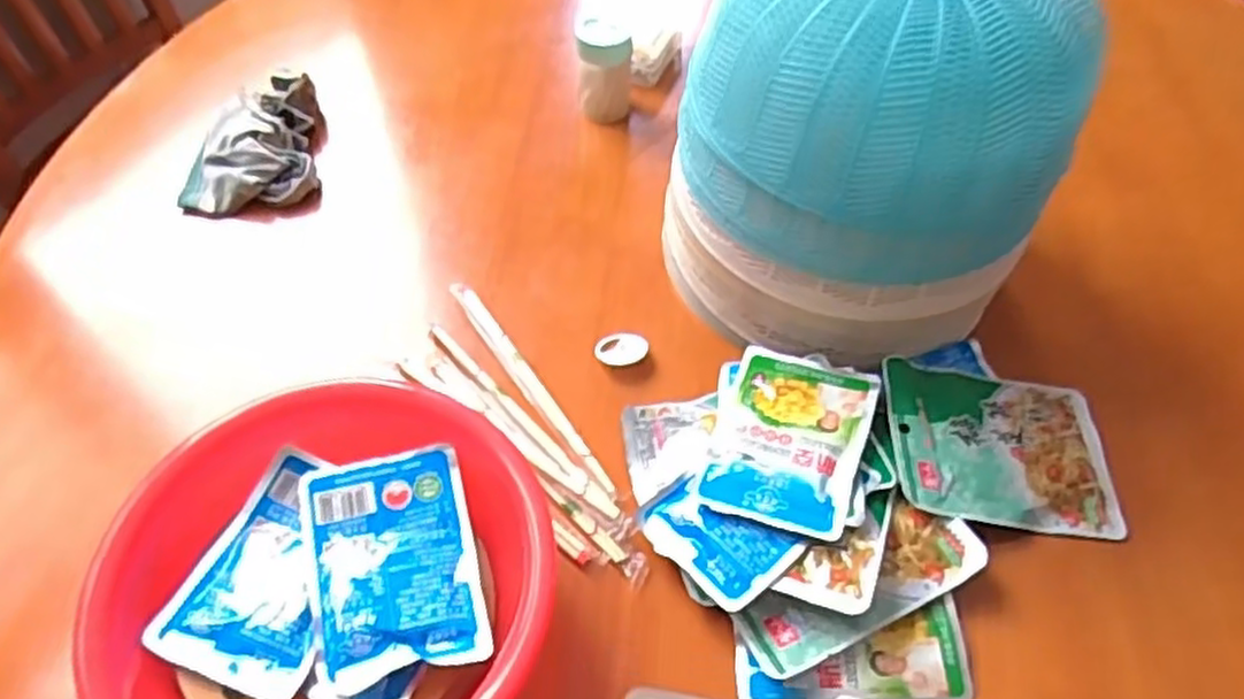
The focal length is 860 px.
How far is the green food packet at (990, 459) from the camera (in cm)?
54.9
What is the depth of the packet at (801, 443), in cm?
52.3
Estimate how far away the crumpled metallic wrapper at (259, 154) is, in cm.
71.5
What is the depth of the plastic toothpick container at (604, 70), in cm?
73.4
